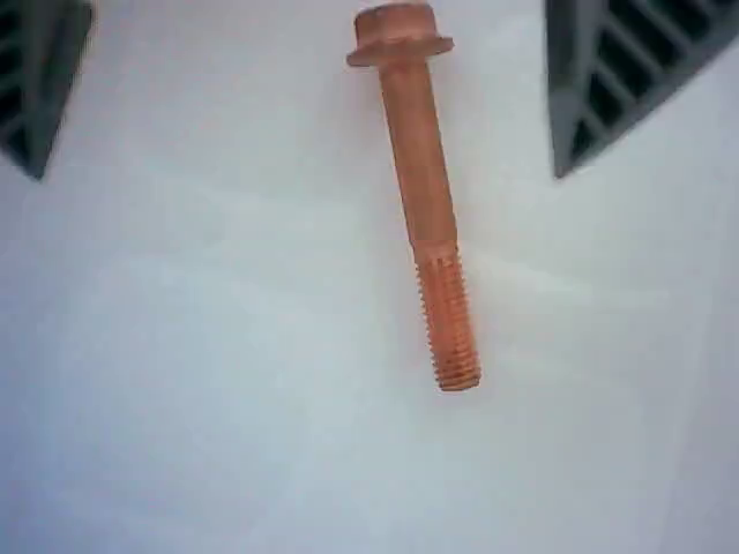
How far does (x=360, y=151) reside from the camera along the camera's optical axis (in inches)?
8.85

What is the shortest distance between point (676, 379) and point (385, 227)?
0.14 meters

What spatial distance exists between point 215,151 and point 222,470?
136 mm

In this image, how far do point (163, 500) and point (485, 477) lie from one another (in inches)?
5.44

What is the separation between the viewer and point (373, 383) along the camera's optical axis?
0.23 metres

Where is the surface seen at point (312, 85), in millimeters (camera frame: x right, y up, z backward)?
(-19, 78, -224)

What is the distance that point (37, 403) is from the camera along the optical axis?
0.23 metres

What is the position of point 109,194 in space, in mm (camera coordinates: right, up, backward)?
(-105, 32, -224)

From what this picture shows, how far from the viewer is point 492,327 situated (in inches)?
8.88

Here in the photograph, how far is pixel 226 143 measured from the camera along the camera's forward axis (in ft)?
0.74

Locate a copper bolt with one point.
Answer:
(418,196)

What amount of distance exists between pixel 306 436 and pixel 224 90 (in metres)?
0.15

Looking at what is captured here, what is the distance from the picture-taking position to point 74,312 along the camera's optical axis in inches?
8.87

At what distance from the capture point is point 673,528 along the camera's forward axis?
8.88 inches

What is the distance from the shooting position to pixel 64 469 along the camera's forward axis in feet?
0.74
